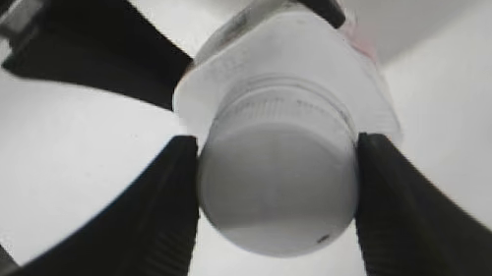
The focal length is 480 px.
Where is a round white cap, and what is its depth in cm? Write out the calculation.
Location: (277, 169)
Endpoints: (277, 84), (277, 255)
Size in pixels = 255 - 84 = 171 px
Real size ≈ 4.0 cm
Depth = focal length · real size / size in pixels = 480 · 4.0 / 171 = 11.2 cm
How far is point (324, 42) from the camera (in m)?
0.133
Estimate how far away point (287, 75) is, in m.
0.128
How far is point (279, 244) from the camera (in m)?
0.111
